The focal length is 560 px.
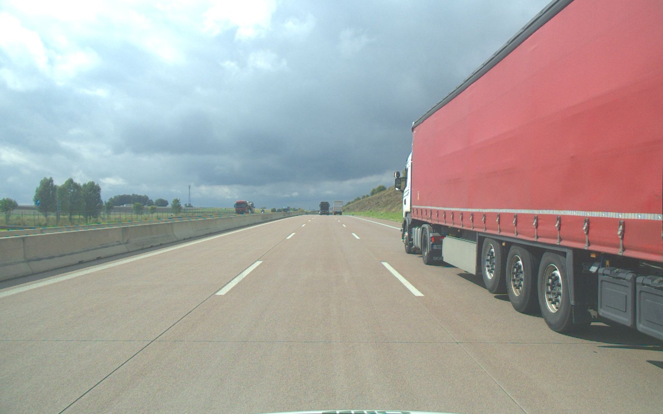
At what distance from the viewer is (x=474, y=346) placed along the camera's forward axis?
622 cm

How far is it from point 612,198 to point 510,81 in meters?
3.47

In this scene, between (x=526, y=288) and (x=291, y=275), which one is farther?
(x=291, y=275)

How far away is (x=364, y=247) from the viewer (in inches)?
846

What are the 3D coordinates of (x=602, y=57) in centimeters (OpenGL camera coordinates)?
(279, 147, -587)

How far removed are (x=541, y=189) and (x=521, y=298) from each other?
1.83 meters

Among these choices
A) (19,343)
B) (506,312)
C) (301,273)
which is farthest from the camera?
(301,273)

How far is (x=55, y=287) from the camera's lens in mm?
10367

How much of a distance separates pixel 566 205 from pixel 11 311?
7677 mm

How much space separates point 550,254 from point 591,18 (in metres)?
2.82

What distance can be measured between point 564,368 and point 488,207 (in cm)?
469

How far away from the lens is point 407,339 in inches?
255

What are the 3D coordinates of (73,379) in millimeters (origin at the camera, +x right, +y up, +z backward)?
(-2358, -1496, -4979)

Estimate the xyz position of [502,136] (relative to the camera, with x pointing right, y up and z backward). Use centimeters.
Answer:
(269, 104, -909)

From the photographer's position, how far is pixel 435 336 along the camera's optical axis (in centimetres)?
685

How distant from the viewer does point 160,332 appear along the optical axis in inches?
265

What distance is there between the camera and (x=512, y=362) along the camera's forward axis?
5.58 meters

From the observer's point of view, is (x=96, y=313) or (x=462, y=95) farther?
(x=462, y=95)

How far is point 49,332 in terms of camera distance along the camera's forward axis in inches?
262

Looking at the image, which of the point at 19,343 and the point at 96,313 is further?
the point at 96,313

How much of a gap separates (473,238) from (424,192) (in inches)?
128

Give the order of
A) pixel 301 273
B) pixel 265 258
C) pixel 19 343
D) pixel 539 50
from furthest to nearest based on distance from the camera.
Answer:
pixel 265 258, pixel 301 273, pixel 539 50, pixel 19 343

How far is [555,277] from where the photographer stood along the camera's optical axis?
719 centimetres
